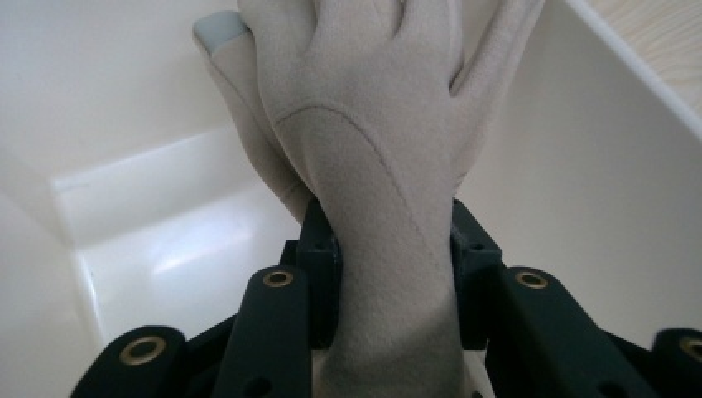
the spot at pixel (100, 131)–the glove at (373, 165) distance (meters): 0.203
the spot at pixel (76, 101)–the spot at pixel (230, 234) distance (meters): 0.110
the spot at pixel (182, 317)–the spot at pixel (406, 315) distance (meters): 0.165
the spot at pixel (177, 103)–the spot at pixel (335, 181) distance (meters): 0.174
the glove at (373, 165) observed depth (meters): 0.088
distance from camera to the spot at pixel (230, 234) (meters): 0.221
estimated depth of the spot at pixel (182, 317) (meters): 0.199
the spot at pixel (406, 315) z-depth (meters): 0.078
